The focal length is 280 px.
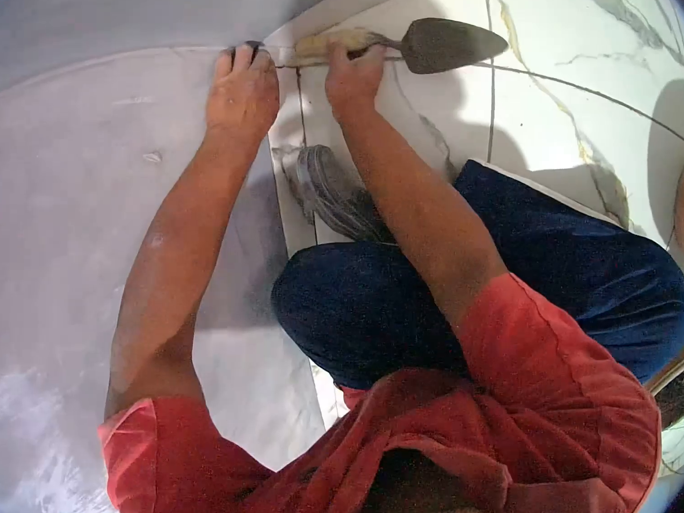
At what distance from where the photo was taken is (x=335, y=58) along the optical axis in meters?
0.297

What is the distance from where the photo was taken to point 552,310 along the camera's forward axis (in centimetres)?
18.0

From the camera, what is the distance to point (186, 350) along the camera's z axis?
21.0 centimetres

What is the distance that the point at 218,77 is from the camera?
0.249 metres

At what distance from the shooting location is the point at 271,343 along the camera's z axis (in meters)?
0.496

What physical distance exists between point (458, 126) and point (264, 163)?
292 millimetres

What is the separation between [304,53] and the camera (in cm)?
34.8

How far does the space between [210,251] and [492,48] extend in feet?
1.191

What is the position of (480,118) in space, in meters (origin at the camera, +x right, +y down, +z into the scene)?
(0.199, -0.192, 0.325)

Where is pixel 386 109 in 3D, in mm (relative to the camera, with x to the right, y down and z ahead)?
(70, -221, 380)

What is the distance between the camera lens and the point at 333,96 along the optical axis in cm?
31.1

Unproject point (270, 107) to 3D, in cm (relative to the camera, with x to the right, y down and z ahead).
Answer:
(-8.4, -17.8, 29.2)

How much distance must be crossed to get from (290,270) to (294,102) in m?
0.279

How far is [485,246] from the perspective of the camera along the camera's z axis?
0.270 meters

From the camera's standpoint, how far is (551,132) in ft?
0.923
